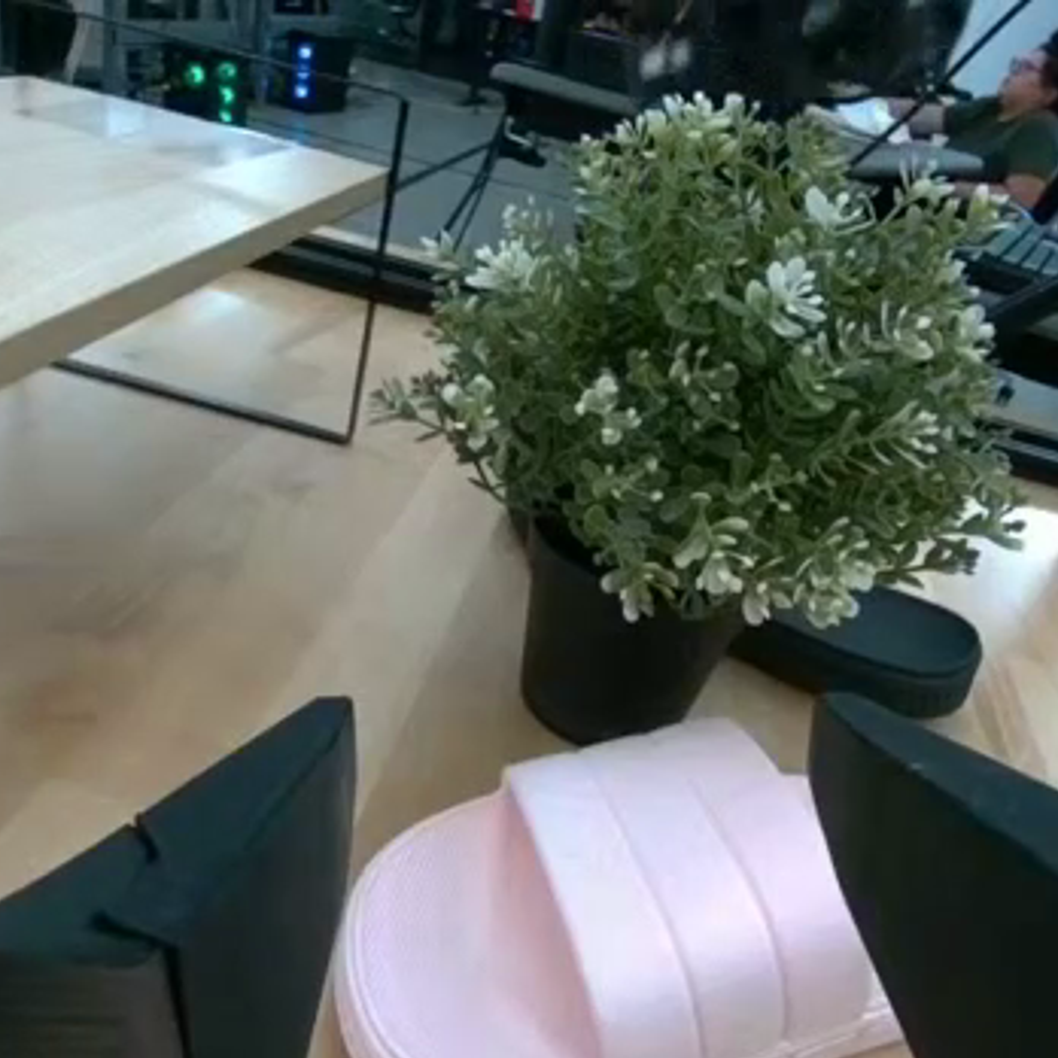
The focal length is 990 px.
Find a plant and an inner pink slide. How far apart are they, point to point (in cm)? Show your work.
Plant: at (734, 396), depth ≈ 26.5 cm
Inner pink slide: at (609, 931), depth ≈ 23.5 cm
Gap across the image ≈ 13.8 cm
Depth gap = 26.5 − 23.5 = 3.0 cm
Distance = √(gap across the image² + depth gap²) = √(13.8² + 3.0²) = 14.1 cm
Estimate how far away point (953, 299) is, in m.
0.264
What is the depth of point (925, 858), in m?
0.082
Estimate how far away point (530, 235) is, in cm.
28.7
